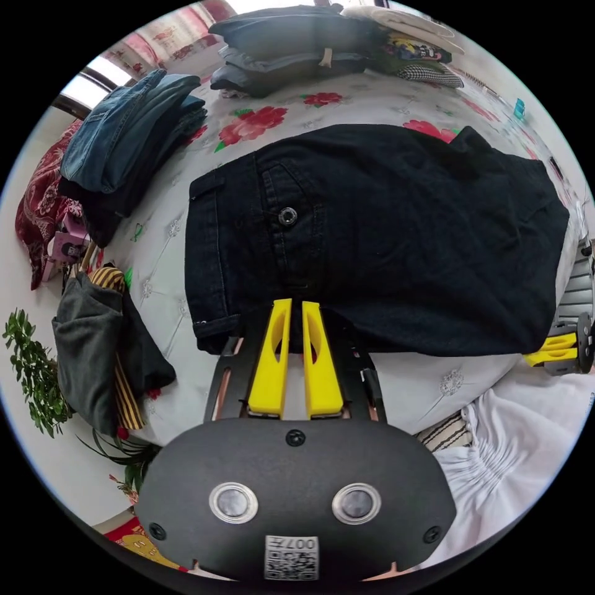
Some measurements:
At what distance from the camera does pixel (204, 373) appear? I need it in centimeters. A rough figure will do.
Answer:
20
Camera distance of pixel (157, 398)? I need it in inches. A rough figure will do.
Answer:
9
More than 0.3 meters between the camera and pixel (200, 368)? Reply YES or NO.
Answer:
NO
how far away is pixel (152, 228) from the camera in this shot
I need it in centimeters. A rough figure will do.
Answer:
25
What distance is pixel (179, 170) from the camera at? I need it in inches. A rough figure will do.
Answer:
10
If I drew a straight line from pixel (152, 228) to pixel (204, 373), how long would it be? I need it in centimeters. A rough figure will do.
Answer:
29
